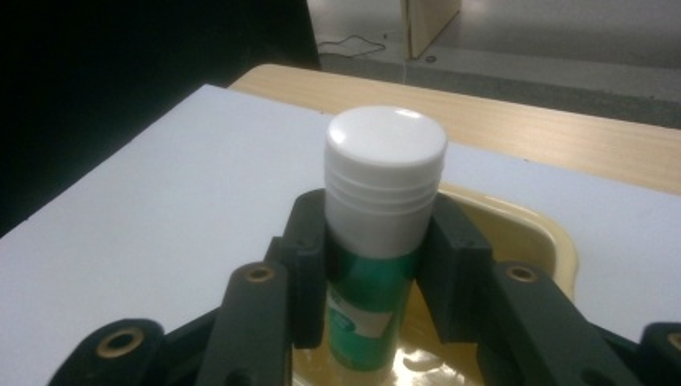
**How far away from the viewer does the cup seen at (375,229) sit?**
Relative to the camera, the cup seen at (375,229) sits at a depth of 79 mm.

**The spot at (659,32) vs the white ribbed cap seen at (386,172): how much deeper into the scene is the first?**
The distance from the camera to the spot at (659,32) minus the distance to the white ribbed cap seen at (386,172) comes out to 1421 mm.

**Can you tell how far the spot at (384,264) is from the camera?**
From the lens, the spot at (384,264) is about 85 mm away.

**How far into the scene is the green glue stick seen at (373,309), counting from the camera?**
The green glue stick seen at (373,309) lies at roughly 93 mm from the camera.

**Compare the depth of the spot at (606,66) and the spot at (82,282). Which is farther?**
Seen from the camera, of the spot at (606,66) and the spot at (82,282) the further one is the spot at (606,66).

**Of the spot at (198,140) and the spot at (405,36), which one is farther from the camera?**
For the spot at (405,36) versus the spot at (198,140), the deeper object is the spot at (405,36).

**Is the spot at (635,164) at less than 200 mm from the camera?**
Nope

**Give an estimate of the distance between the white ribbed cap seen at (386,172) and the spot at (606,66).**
The white ribbed cap seen at (386,172) and the spot at (606,66) sit about 1796 mm from each other.

